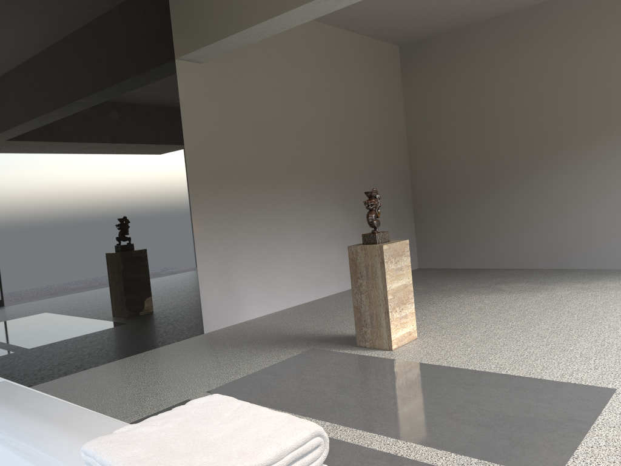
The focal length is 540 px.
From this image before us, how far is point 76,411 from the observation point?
147 centimetres

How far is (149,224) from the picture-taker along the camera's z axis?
421cm

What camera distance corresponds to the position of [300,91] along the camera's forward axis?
565cm

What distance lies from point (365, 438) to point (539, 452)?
26.6 inches

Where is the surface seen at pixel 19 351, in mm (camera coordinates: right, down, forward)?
(-1871, 796, 3454)

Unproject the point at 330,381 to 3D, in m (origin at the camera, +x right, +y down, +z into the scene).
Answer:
(0.11, 0.87, 3.04)

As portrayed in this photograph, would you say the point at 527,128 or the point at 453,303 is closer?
the point at 453,303

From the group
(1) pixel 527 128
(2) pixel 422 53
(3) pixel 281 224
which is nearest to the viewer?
(3) pixel 281 224

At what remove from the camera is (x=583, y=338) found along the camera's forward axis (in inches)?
133

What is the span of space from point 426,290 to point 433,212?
5.94 feet

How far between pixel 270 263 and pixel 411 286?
183 centimetres

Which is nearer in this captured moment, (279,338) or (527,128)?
(279,338)

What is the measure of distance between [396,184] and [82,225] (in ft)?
13.9

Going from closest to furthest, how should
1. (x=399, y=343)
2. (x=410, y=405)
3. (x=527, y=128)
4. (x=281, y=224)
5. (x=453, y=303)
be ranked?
(x=410, y=405), (x=399, y=343), (x=453, y=303), (x=281, y=224), (x=527, y=128)

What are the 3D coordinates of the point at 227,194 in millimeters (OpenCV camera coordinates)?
(-744, -298, 4832)

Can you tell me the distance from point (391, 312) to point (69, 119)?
8.50 feet

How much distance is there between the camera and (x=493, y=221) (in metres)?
6.59

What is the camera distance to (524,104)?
6.22 meters

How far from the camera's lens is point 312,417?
100 inches

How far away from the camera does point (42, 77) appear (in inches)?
143

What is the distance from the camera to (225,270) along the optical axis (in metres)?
4.78

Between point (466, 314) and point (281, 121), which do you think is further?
point (281, 121)

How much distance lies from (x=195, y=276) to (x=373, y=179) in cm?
290
